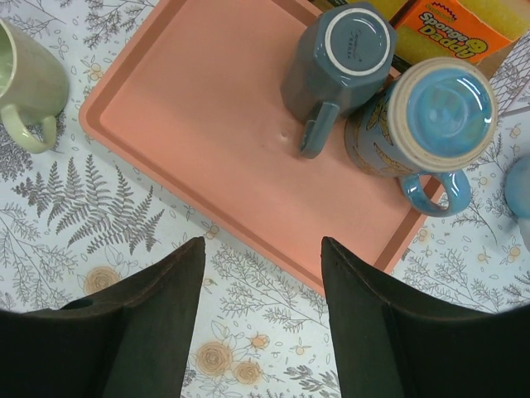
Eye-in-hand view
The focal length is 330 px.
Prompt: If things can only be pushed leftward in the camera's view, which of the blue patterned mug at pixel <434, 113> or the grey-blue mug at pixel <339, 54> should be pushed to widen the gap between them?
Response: the grey-blue mug

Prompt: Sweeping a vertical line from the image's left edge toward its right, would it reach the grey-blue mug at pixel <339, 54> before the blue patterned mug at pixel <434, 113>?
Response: yes

